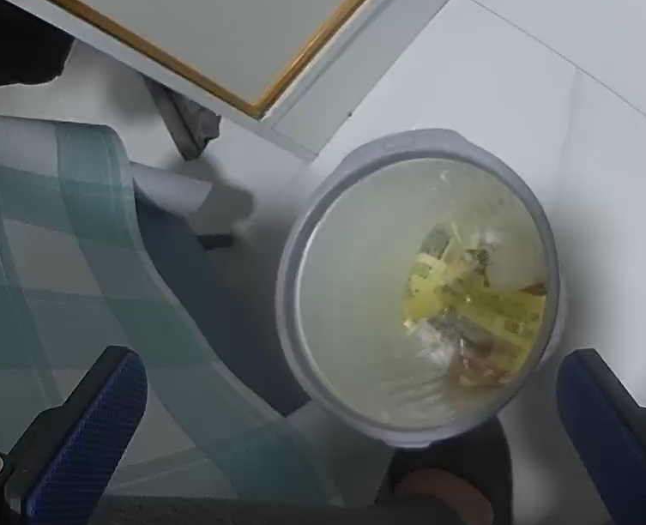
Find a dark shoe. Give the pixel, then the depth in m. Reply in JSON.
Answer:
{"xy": [498, 495], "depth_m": 0.458}

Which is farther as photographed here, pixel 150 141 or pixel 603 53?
pixel 150 141

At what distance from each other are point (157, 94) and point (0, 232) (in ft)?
1.899

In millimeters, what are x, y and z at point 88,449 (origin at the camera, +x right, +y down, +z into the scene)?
(-45, 36, 90)

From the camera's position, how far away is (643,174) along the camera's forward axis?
0.454 m

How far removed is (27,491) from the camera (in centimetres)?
7.0

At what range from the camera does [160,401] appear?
34.4cm

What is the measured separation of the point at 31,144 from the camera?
427mm

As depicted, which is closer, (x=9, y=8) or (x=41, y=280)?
(x=41, y=280)

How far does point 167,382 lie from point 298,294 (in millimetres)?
114

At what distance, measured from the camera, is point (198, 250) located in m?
0.571

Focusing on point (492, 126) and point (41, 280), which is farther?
point (492, 126)

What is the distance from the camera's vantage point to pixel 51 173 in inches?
17.00

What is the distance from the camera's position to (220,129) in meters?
0.773

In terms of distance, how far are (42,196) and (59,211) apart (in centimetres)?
2.0

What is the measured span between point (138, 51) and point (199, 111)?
1.215 ft

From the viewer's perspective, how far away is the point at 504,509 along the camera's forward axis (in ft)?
1.506

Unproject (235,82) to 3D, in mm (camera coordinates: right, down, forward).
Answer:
(-90, -180, 508)
